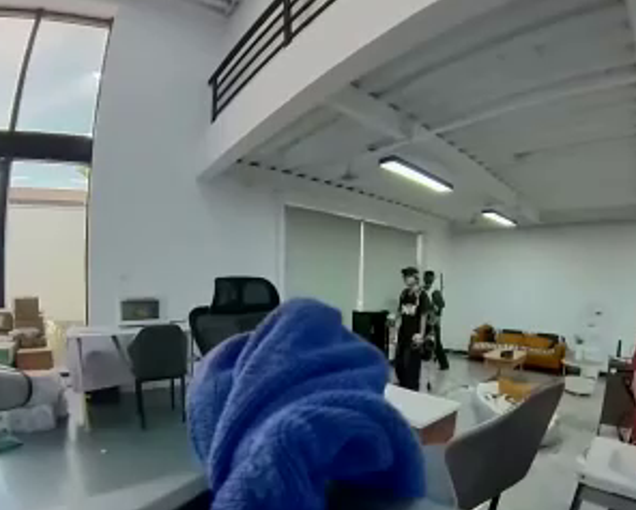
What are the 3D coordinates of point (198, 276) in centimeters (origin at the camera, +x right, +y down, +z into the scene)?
(-130.7, 21.2, 342.0)

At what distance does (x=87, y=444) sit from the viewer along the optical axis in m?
1.552

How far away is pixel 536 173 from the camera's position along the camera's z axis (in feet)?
12.168

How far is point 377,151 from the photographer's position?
3.216 meters

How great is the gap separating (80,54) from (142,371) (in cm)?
365.0

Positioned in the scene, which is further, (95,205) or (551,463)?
(95,205)

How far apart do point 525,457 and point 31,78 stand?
4838 mm

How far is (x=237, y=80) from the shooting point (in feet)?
10.348

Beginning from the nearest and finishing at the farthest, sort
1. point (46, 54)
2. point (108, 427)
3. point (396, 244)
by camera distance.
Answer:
point (108, 427) → point (46, 54) → point (396, 244)

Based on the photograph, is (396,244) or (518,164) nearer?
(518,164)

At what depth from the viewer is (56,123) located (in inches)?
109.80

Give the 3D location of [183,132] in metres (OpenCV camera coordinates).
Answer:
(-1.444, -1.415, 3.413)

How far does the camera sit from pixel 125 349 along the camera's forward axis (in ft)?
7.305

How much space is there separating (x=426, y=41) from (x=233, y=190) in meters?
2.561

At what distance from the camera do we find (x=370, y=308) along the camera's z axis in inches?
203.93

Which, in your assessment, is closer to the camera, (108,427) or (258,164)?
(108,427)

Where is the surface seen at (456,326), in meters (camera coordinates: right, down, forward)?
(2.618, 1.249, 5.882)

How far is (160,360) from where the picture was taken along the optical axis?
1960 mm

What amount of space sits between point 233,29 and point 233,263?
286.7 centimetres

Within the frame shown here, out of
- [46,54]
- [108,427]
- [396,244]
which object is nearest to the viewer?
[108,427]

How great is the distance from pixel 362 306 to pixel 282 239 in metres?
1.767

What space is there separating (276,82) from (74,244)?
2.578 metres

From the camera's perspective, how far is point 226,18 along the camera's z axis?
150.66 inches
